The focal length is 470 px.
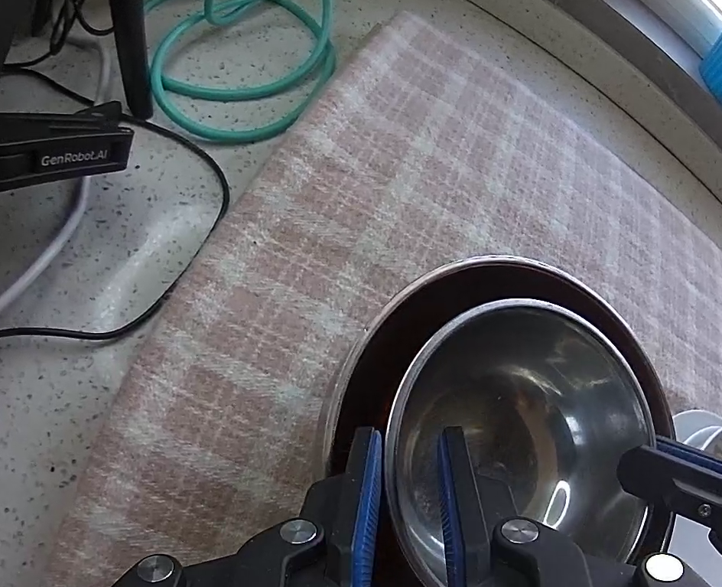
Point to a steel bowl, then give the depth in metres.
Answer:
(529, 423), 0.169 metres

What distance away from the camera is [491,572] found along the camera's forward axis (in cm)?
6.6

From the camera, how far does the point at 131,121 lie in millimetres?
238

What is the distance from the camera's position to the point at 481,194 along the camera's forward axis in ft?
0.846

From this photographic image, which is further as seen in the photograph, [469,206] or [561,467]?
[469,206]

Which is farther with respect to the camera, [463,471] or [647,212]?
[647,212]

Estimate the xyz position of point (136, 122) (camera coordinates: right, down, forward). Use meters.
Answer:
(-0.132, -0.099, 0.239)

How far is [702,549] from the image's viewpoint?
0.629ft

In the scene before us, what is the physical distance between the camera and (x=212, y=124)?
256mm

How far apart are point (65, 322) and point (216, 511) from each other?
114mm

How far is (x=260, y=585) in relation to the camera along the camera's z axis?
2.48 inches

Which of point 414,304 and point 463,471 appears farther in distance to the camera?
point 414,304

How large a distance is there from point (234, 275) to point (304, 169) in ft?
0.206

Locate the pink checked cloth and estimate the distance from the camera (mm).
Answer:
(422, 155), 253 mm

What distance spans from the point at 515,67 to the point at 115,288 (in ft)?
1.222

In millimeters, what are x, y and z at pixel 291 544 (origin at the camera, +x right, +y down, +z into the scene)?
(-13, 44, 74)

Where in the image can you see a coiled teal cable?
(239, 33)

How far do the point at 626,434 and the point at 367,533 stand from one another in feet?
0.411

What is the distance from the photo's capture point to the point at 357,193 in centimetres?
23.0

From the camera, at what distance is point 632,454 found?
0.142 m

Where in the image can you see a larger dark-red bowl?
(613,308)
